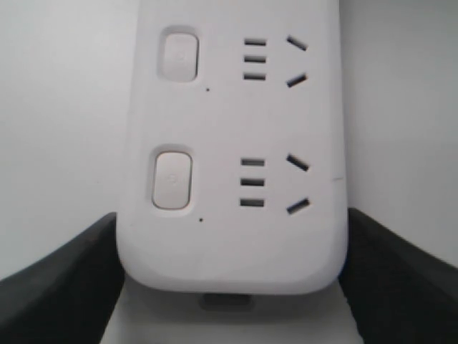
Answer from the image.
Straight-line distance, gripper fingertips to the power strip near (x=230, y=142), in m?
approximately 0.038 metres
